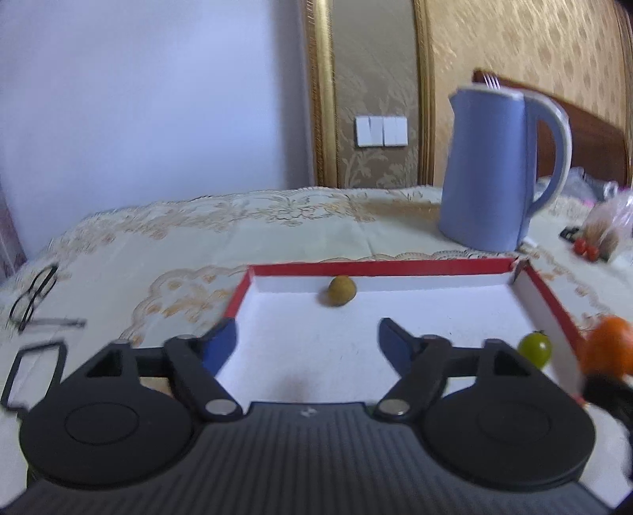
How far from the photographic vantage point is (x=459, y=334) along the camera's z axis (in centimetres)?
24.3

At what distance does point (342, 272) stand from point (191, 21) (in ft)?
2.920

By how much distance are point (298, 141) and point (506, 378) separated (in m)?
0.914

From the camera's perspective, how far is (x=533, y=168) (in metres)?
0.311

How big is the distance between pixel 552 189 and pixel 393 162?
0.628m

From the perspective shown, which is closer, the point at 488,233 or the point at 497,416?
the point at 497,416

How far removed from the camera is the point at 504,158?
31.1 cm

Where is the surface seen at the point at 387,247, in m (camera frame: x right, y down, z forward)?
(0.109, -0.005, 0.397)

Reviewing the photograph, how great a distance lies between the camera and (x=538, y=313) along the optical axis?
23.6 centimetres

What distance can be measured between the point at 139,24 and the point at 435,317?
3.519 ft

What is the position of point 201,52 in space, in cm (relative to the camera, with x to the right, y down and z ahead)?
(-32.2, -59.9, 70.3)

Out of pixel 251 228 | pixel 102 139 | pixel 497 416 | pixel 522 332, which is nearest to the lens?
pixel 497 416

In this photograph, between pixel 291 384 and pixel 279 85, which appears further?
pixel 279 85

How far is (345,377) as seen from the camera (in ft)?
0.718

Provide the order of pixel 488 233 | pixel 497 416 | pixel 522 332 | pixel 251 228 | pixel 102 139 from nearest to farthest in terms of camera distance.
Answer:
pixel 497 416 < pixel 522 332 < pixel 488 233 < pixel 251 228 < pixel 102 139

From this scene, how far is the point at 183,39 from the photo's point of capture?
2.189 ft

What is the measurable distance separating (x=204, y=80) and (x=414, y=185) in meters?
0.754

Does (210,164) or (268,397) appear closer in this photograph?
(268,397)

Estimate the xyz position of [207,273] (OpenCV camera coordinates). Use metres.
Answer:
(-0.130, 0.028, 0.366)

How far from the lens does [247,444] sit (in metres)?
0.049

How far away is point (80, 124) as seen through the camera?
696mm

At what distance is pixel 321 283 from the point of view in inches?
12.23

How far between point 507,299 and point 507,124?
8.71 inches
